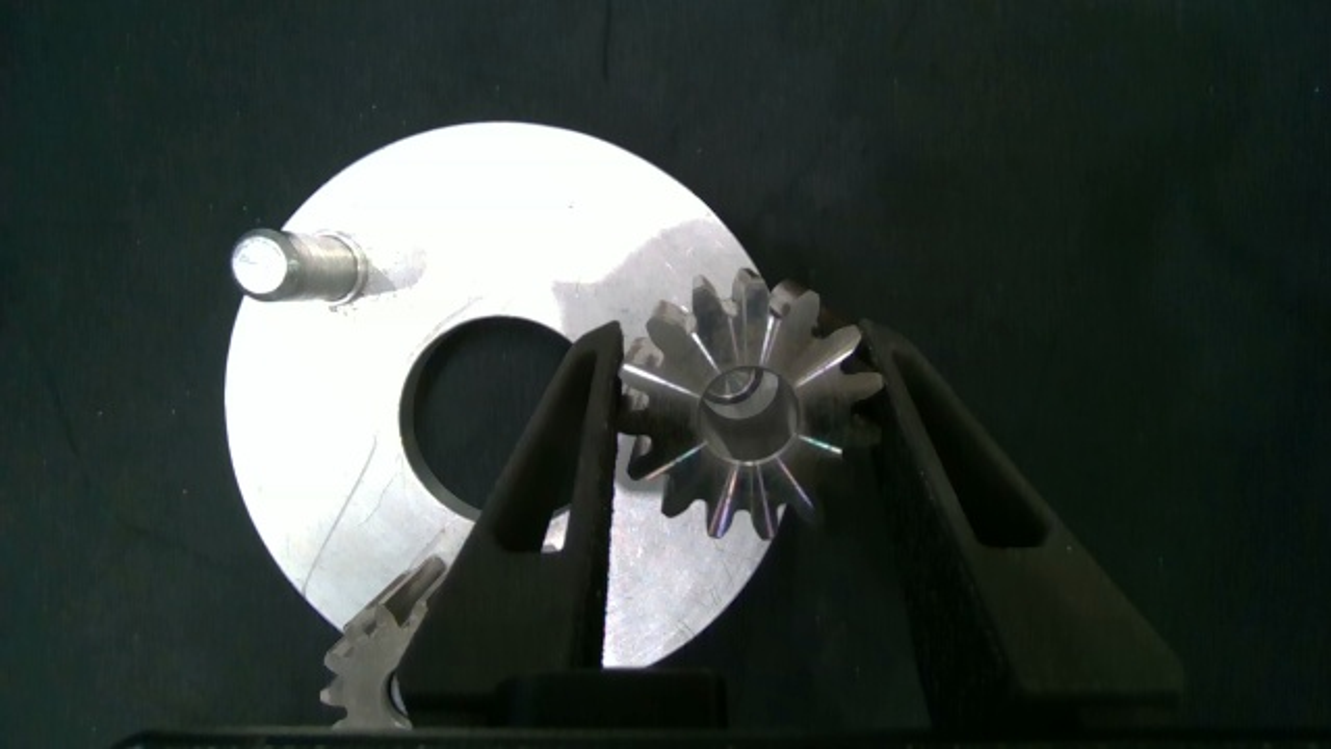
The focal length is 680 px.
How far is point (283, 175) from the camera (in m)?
0.161
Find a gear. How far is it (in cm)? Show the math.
Position in the image: (733, 365)
Edges: (663, 512), (819, 301)
Span in the image = sqrt((819 - 663)^2 + (512 - 301)^2) = 262 px
Real span: about 4.2 cm
Depth = focal length * real span / span in the image = 680 * 4.2 / 262 = 10.9 cm
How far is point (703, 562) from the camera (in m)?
0.163
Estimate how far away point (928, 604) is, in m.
0.085
